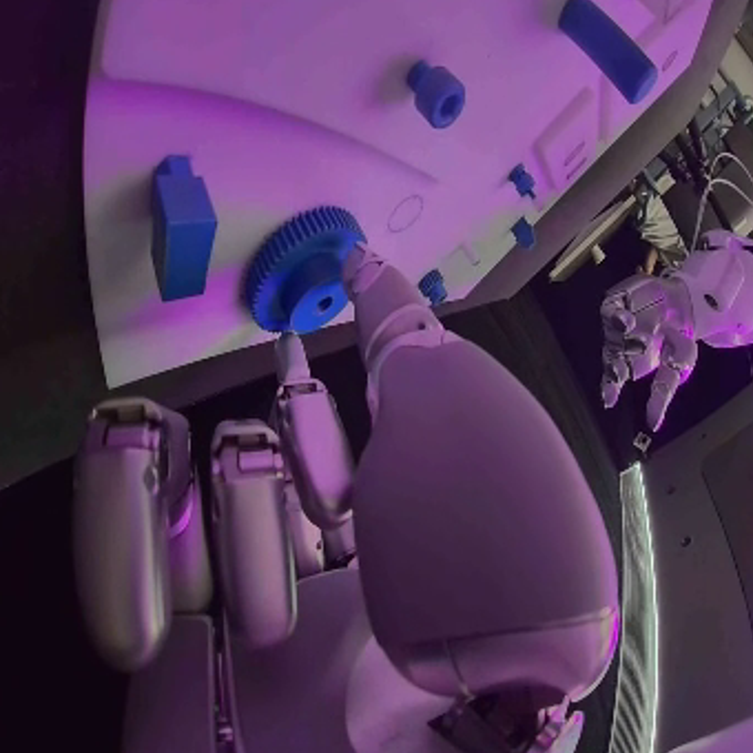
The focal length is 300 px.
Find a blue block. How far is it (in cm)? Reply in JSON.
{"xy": [180, 227], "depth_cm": 5.2}
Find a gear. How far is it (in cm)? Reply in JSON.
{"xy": [304, 266], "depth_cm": 11.6}
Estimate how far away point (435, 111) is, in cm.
6.5
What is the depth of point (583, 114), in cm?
13.5
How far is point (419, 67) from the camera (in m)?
0.064
